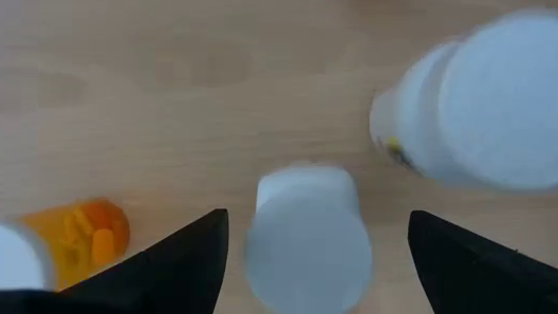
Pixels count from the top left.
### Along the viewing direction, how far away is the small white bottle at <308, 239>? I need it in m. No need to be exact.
0.10 meters.

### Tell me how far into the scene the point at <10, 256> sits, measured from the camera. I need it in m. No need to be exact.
0.13 meters.

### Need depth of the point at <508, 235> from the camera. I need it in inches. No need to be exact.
7 inches.

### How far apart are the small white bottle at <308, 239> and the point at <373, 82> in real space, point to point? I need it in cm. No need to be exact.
11 centimeters.

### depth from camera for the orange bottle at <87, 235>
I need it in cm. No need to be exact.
16 centimeters.

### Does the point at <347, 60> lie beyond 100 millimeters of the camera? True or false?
True.

